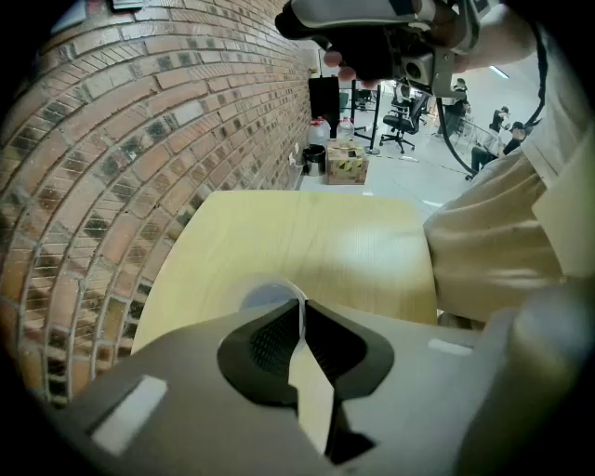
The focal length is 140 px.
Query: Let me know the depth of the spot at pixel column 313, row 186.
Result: 59.8 inches
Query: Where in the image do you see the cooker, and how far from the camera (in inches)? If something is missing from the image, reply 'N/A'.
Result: N/A
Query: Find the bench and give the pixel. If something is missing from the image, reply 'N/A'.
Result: column 306, row 232
